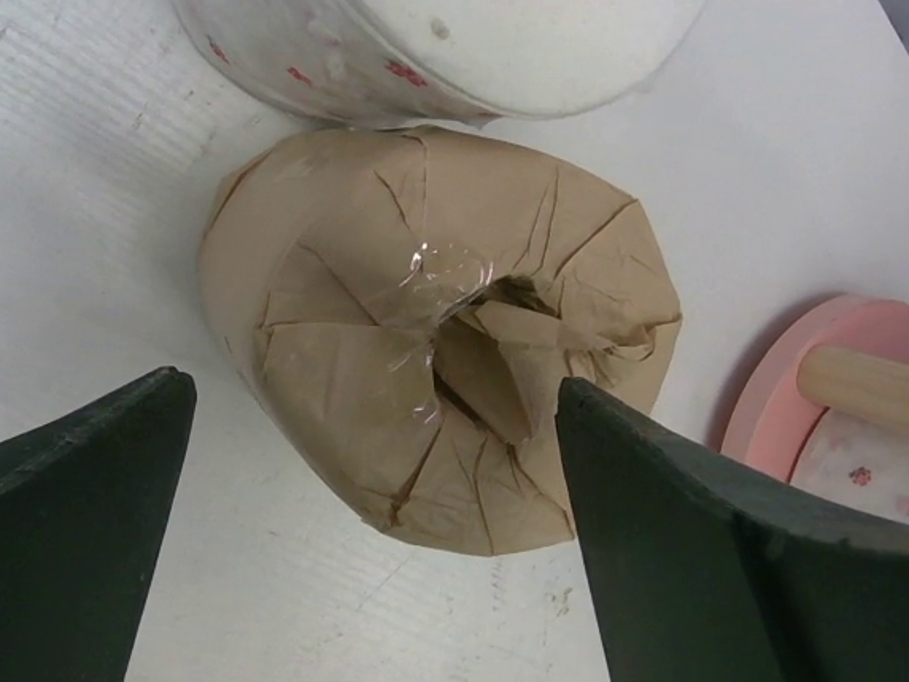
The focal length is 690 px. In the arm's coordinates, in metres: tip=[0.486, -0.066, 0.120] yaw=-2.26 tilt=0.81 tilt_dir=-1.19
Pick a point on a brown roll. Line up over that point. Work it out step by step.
Brown roll: pixel (434, 269)
Spot straight below the gripper: (371, 387)
Offset right in the image ≈ 0.012 m
Offset up in the image ≈ 0.026 m
Image right, in the arm's axes = (cos(yaw), sin(yaw)) = (cos(-2.26), sin(-2.26)) = (-0.636, -0.772)
Image up, in the arm's axes = (-sin(yaw), cos(yaw)) = (0.772, -0.636)
Move = offset right × image right + offset up × image up = 0.012 × (-0.636, -0.772) + 0.026 × (0.772, -0.636) = (0.012, -0.026) m
New position = tip + move = (0.486, -0.066) + (0.012, -0.026) = (0.498, -0.092) m
Length of the move = √(0.012² + (-0.026)²) = 0.029 m
Already lined up (within 0.02 m)? 0.029 ≥ 0.02, so no
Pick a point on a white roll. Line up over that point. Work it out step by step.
White roll: pixel (377, 21)
Spot straight below the gripper: (371, 387)
Offset right in the image ≈ -0.002 m
Offset up in the image ≈ 0.073 m
Image right, in the arm's axes = (cos(yaw), sin(yaw)) = (cos(-2.26), sin(-2.26)) = (-0.636, -0.772)
Image up, in the arm's axes = (-sin(yaw), cos(yaw)) = (0.772, -0.636)
Move = offset right × image right + offset up × image up = -0.002 × (-0.636, -0.772) + 0.073 × (0.772, -0.636) = (0.058, -0.045) m
New position = tip + move = (0.486, -0.066) + (0.058, -0.045) = (0.544, -0.111) m
Length of the move = √(0.058² + (-0.045)²) = 0.073 m
Already lined up (within 0.02 m)? 0.073 ≥ 0.02, so no
